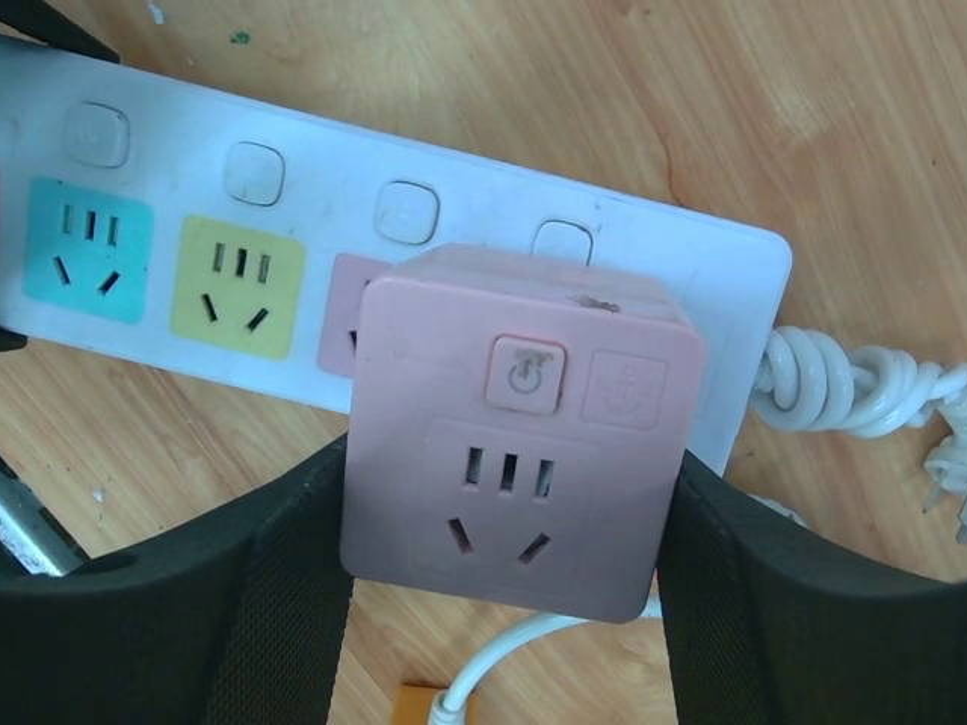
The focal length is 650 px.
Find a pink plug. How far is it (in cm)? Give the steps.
Pixel: (529, 366)
Edge pixels: (354, 400), (681, 458)
Size in the image = √((681 − 354)² + (458 − 400)²) = 332 px
True size ≈ 5.8 cm
Distance = focal length × true size / size in the image = 650 × 5.8 / 332 = 11.4 cm
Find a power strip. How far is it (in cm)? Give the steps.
Pixel: (138, 210)
Edge pixels: (280, 396), (349, 125)
Size in the image = √((349 − 280)² + (396 − 125)²) = 280 px
True size ≈ 7.5 cm
Distance = focal length × true size / size in the image = 650 × 7.5 / 280 = 17.4 cm
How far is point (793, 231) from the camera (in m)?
0.22
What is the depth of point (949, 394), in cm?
21.7
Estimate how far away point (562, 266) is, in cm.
15.3
